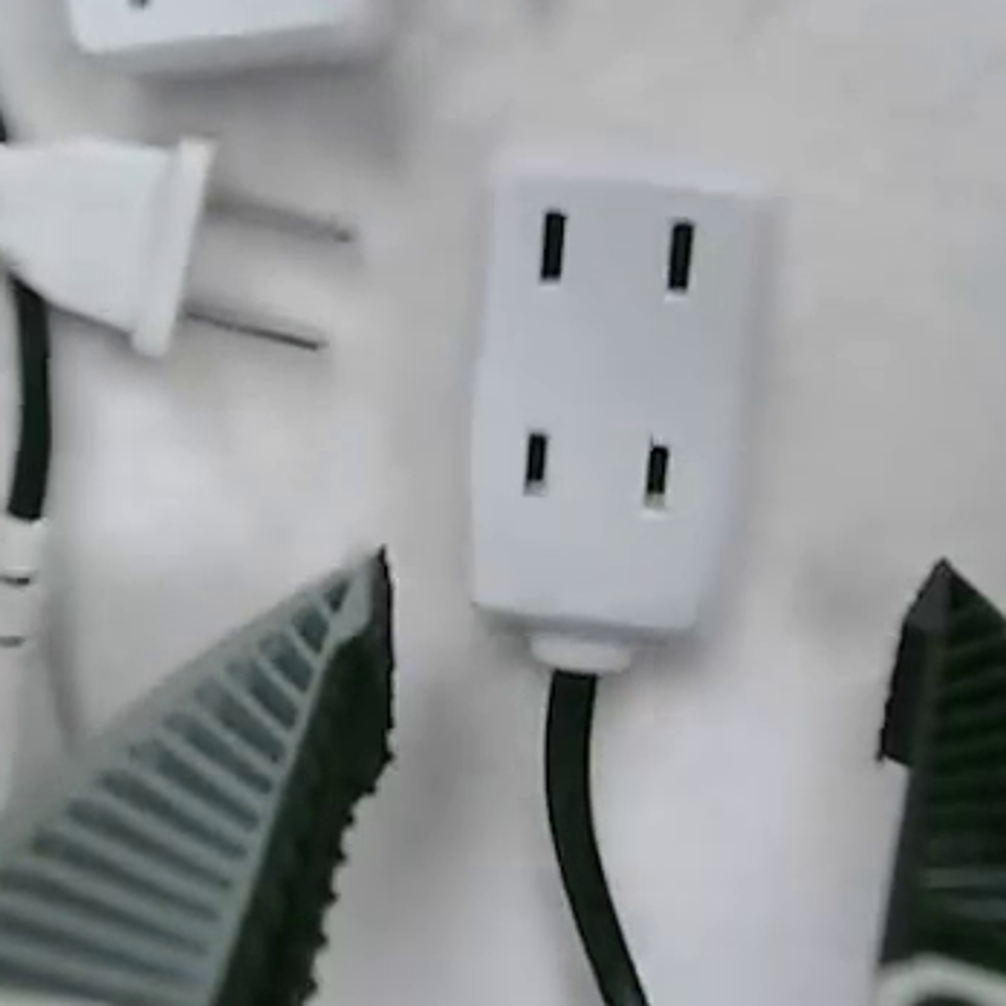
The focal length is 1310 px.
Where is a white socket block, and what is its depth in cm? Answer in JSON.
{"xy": [605, 391], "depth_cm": 13.4}
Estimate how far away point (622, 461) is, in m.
0.14
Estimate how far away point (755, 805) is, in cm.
15.5
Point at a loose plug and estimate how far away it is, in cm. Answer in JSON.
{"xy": [79, 224], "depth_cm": 12.9}
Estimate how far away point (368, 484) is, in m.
0.14
